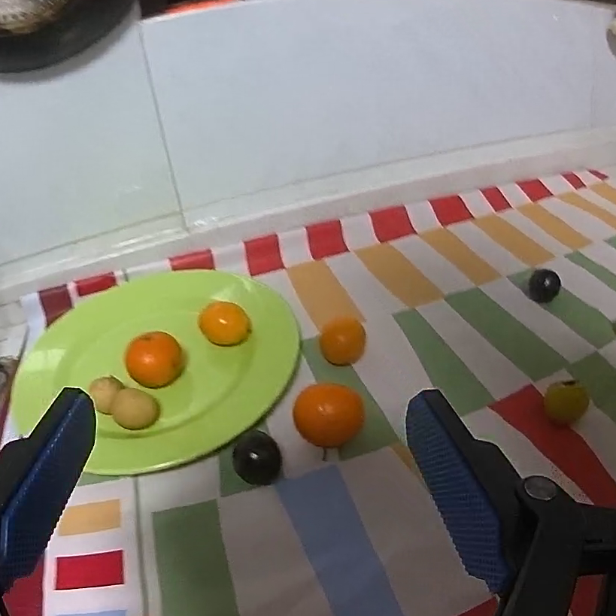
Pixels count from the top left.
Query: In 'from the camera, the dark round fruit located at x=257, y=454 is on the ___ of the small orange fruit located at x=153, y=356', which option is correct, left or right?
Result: right
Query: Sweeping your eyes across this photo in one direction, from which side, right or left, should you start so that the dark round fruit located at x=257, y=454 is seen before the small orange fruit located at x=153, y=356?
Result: right
